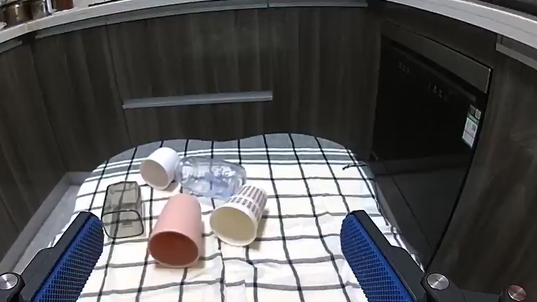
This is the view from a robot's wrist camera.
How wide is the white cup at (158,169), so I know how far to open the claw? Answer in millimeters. Best guess: 86 mm.
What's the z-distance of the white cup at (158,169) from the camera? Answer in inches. That's 23.3 in.
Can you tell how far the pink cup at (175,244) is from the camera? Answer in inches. 17.1 in.
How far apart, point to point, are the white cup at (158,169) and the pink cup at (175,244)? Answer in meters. That's roughly 0.189 m.
